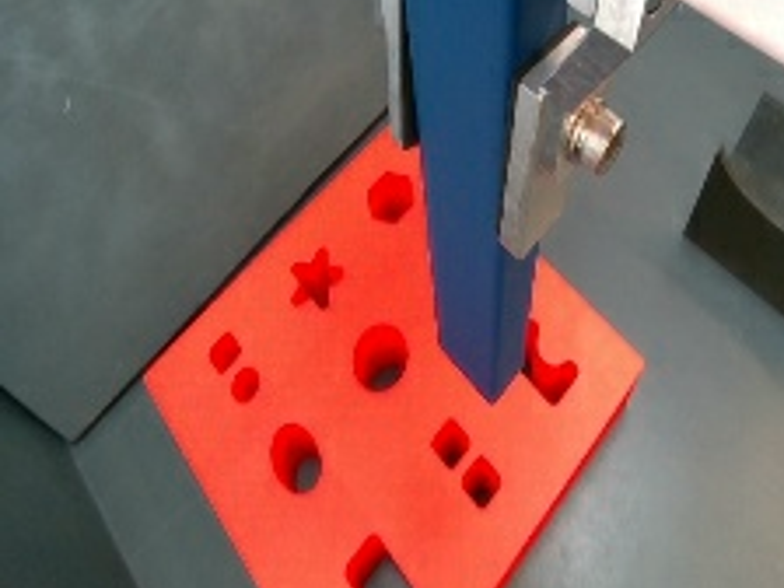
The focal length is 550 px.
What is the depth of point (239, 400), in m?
0.356
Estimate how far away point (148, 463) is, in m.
0.385
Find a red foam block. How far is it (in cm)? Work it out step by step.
Position in the image: (330, 435)
Endpoints: (228, 290), (515, 562)
Apparent span = √((515 - 228)² + (562 - 290)²) = 395 px
Actual span ≈ 22.9 cm
Depth = focal length × actual span / apparent span = 550 × 22.9 / 395 = 31.9 cm
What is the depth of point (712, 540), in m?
0.338
